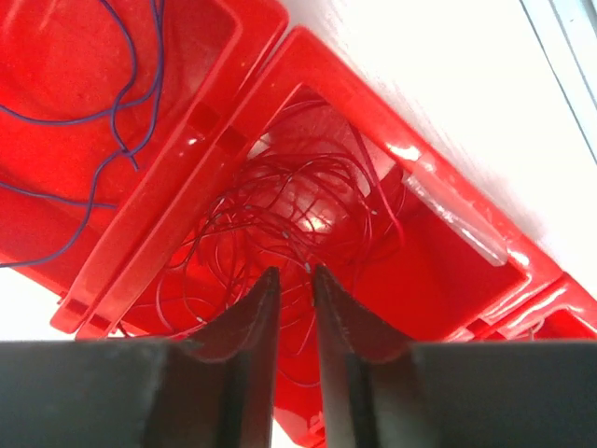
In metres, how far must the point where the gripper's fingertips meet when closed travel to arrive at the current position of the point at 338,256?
0.07

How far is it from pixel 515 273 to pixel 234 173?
0.10m

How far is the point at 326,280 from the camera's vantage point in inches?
4.84

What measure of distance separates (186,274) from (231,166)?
12.2 centimetres

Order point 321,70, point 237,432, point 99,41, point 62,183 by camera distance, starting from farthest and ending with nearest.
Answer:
1. point 62,183
2. point 99,41
3. point 321,70
4. point 237,432

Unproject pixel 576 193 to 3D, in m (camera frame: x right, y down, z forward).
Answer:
(0.148, -0.019, 0.192)

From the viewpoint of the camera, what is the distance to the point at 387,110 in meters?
0.10

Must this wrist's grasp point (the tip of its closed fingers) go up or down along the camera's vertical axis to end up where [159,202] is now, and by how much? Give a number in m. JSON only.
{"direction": "up", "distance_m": 0.026}

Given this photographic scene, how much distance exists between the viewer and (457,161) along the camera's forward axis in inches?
7.16

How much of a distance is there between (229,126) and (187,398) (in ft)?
0.26

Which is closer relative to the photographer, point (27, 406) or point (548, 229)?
point (27, 406)

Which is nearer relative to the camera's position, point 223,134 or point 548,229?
point 223,134

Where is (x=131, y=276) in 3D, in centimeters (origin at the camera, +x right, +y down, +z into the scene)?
(-5.9, 1.7, 12.7)

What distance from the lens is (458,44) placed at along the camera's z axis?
6.20 inches

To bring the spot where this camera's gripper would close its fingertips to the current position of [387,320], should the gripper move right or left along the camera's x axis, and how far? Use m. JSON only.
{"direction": "right", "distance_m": 0.042}

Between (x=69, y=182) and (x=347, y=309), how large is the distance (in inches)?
6.66

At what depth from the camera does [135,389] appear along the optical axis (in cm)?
3.1

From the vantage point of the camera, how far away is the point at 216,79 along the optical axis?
95 mm

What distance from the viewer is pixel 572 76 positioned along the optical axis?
164 mm

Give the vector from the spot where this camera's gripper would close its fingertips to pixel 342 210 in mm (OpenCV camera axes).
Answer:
(24, -27, 45)

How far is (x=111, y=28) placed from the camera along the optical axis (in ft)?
0.50

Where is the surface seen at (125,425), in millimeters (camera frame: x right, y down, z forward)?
(-14, 16, 29)

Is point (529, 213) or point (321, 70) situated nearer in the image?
point (321, 70)

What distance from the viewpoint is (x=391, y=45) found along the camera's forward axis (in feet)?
0.51

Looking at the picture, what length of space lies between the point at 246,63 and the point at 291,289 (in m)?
0.15

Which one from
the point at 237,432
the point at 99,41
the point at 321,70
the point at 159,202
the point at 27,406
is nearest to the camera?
the point at 27,406

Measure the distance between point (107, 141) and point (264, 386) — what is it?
0.15 metres
